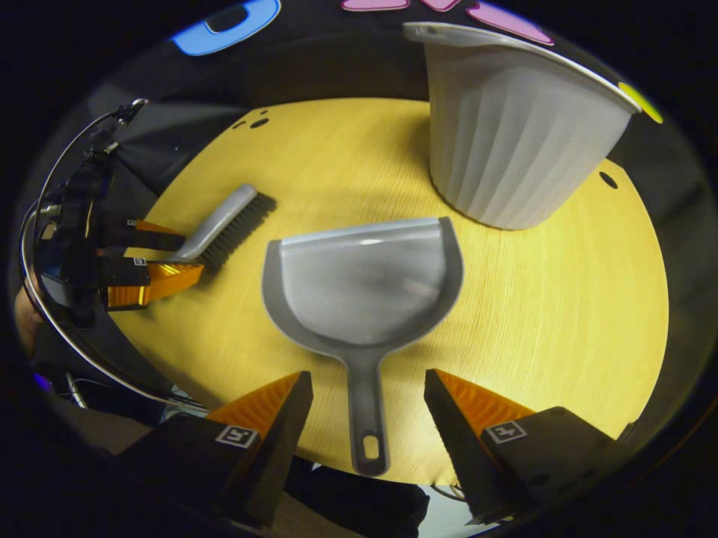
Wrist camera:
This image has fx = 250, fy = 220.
* **measured distance the dustpan at [362, 288] to the spot at [244, 347]:** 15.6 centimeters.
* **depth to the dustpan at [362, 288]:** 24.0 centimeters.
* **the spot at [174, 382] compared to the spot at [353, 96], nearer:** The spot at [174, 382].
* **the spot at [315, 362] distance from viewpoint:** 22.2 centimeters.
* **the spot at [244, 347] z distance from camera:** 23.8 centimeters.
* **the spot at [532, 136] range from camera:** 11.0 centimeters.
